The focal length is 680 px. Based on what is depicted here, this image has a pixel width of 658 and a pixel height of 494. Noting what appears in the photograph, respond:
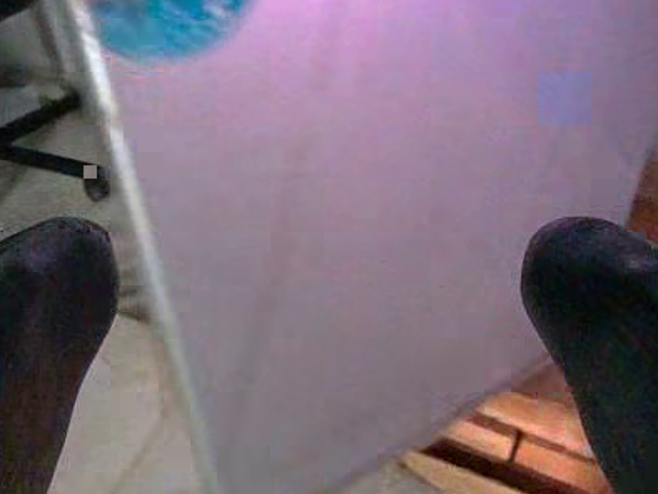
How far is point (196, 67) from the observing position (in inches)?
11.87

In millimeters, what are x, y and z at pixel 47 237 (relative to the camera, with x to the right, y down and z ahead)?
(-36, -1, 85)

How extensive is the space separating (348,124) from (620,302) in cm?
30.4

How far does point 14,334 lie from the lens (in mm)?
69

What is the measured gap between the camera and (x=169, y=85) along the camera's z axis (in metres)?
0.30

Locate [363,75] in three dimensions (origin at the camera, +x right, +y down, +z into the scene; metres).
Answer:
(0.018, -0.092, 0.363)

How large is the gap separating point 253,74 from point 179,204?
0.07m

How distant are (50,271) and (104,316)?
2.3 cm

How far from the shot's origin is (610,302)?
84 millimetres

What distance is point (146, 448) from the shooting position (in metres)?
0.93

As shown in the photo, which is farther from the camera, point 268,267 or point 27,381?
point 268,267

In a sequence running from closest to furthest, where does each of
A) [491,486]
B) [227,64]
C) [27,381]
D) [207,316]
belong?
[27,381] → [227,64] → [207,316] → [491,486]

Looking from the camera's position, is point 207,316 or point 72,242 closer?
point 72,242

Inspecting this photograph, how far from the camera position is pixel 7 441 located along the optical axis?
0.07m

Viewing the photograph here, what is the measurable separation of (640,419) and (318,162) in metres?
0.31

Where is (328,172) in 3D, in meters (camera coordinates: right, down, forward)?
(0.000, -0.042, 0.387)

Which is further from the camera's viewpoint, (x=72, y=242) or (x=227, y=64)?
(x=227, y=64)

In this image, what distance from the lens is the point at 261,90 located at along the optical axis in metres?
0.33

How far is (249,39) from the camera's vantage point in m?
0.31

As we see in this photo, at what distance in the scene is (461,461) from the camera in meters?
0.85

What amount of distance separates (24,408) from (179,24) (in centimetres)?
24.4

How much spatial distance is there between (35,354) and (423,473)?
0.85 meters

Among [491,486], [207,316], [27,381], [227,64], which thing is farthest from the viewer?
[491,486]
